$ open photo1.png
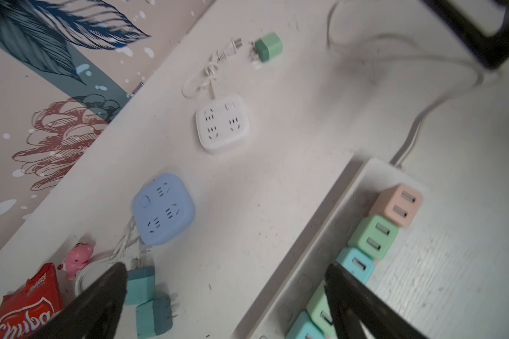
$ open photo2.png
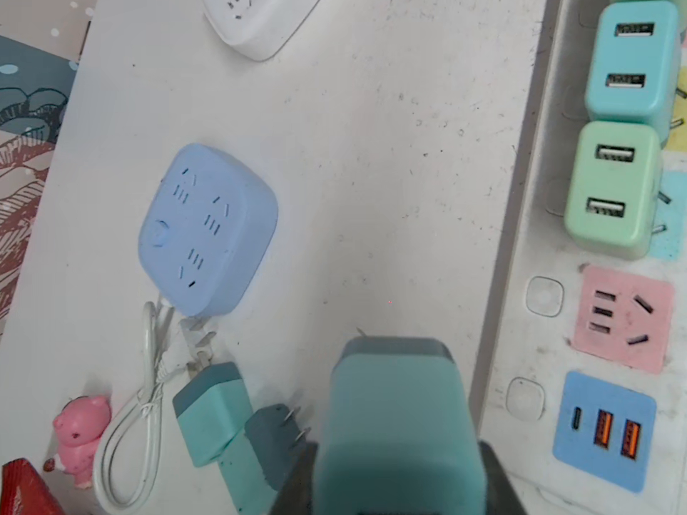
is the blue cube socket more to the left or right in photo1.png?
Left.
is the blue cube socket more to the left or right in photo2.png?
Right.
